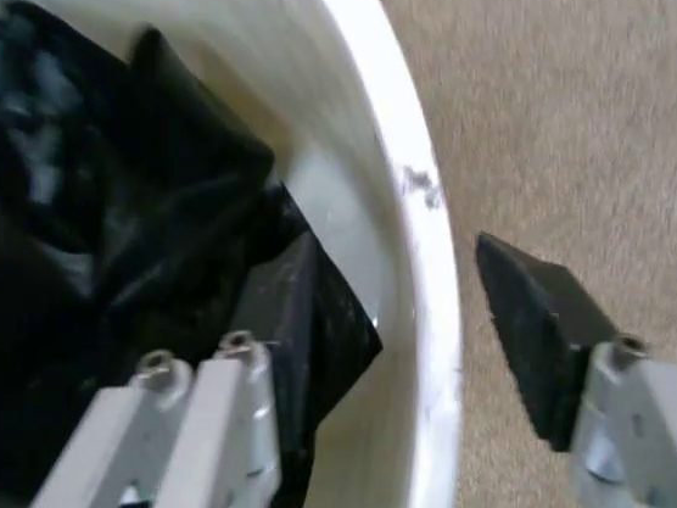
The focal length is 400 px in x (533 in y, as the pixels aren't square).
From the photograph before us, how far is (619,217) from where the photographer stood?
0.319 metres

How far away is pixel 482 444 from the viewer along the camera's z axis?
0.334 m

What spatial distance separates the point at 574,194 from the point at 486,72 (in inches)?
4.30

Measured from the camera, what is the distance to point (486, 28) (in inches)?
13.73

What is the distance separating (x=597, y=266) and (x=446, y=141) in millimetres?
149

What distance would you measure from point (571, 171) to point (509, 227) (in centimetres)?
6.2

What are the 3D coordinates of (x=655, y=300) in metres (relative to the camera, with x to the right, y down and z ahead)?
(0.258, 0.028, 0.311)

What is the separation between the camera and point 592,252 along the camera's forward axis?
32.2cm

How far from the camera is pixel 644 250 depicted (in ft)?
1.029

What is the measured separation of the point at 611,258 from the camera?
0.319 meters

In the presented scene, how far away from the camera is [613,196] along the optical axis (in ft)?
1.050

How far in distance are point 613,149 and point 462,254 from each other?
0.459ft

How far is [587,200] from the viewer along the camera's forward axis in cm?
32.4

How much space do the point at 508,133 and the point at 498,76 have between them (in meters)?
0.040

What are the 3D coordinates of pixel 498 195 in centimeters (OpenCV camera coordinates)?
(13.9, -3.8, 33.9)

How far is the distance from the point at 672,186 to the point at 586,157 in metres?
0.068

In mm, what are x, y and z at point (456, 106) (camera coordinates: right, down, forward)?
(105, -99, 352)

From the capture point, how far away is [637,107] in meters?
0.318
